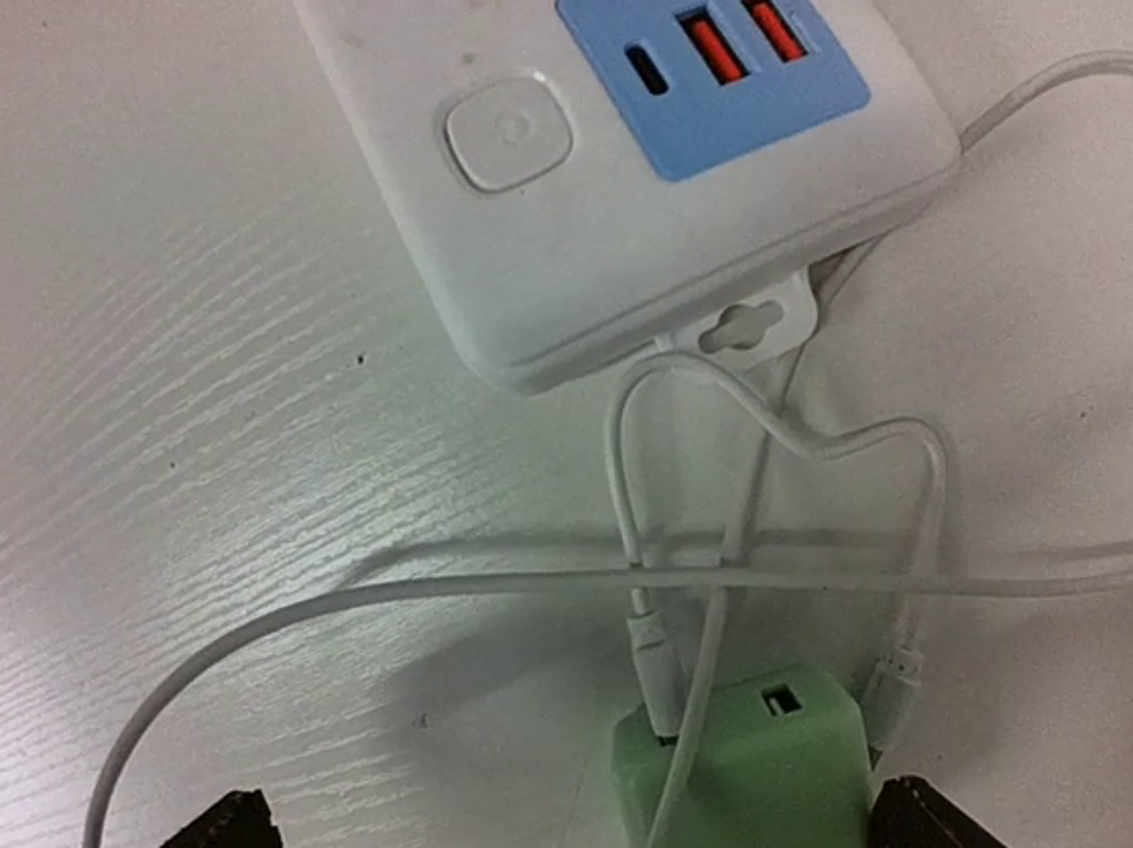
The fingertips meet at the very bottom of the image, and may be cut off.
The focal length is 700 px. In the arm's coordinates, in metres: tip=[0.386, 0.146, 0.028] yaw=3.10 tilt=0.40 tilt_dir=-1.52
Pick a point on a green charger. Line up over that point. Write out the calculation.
Green charger: at (765, 808)
Spot straight below the gripper: (577, 754)
Error right in the image: about 0.030 m
Error up in the image: about 0.002 m
Image right, in the arm's axes = (cos(yaw), sin(yaw)) = (cos(3.10), sin(3.10)) = (-0.999, 0.042)
Image up, in the arm's axes = (-sin(yaw), cos(yaw)) = (-0.042, -0.999)
Move = error right * image right + error up * image up = 0.030 * (-0.999, 0.042) + 0.002 * (-0.042, -0.999) = (-0.030, -0.001) m
Goal = tip + move = (0.386, 0.146) + (-0.030, -0.001) = (0.356, 0.145) m
Length of the move = sqrt((-0.030)^2 + (-0.001)^2) = 0.030 m
Already lined up (within 0.02 m)? 0.030 >= 0.02, so no
